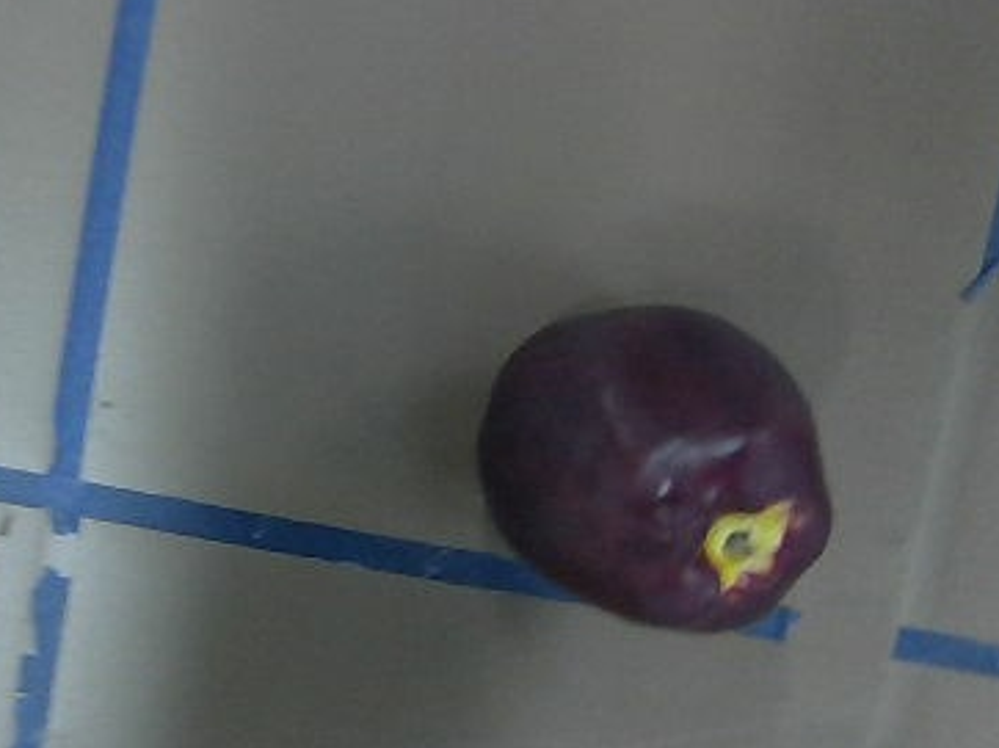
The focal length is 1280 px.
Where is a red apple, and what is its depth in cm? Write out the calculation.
Position in the image: (649, 440)
Edges: (490, 505), (814, 440)
Size in pixels = √((814 - 490)² + (505 - 440)²) = 330 px
Real size ≈ 7.8 cm
Depth = focal length × real size / size in pixels = 1280 × 7.8 / 330 = 30.3 cm
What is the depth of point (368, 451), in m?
0.353
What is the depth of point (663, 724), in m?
0.361
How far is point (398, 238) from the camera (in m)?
0.348
